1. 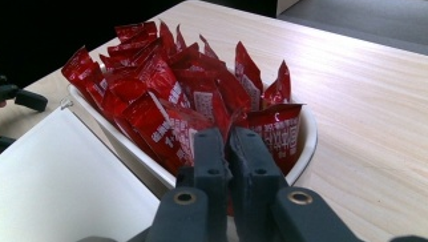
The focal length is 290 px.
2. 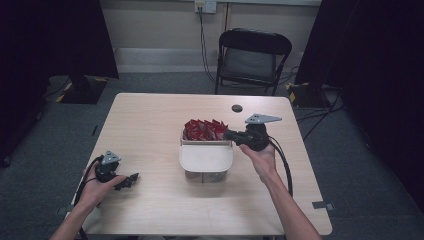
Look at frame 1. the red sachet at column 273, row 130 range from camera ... 117mm
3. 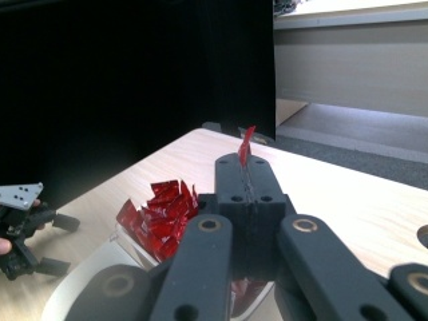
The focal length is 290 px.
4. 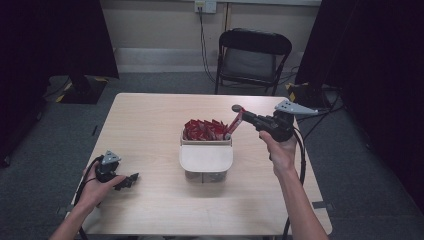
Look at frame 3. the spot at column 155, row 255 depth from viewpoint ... 231mm
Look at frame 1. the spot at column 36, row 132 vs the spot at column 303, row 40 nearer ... the spot at column 36, row 132
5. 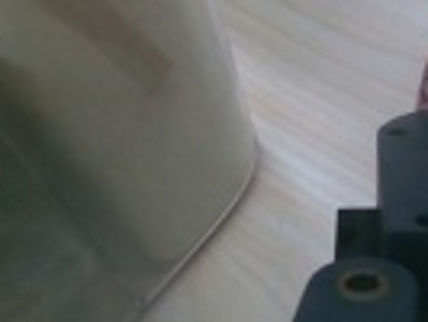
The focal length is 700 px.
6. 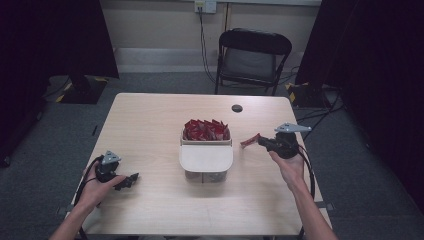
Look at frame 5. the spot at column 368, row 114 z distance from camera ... 265mm
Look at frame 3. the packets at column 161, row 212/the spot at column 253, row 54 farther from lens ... the spot at column 253, row 54
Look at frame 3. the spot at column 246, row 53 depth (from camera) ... 1461mm
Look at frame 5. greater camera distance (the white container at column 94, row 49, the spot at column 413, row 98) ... the spot at column 413, row 98
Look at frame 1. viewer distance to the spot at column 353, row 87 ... 354mm
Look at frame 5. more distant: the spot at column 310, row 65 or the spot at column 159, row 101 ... the spot at column 310, row 65
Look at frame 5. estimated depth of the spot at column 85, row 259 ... 207mm
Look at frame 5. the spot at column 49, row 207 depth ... 191mm
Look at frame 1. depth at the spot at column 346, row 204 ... 247mm
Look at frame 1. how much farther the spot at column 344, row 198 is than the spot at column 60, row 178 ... 92mm
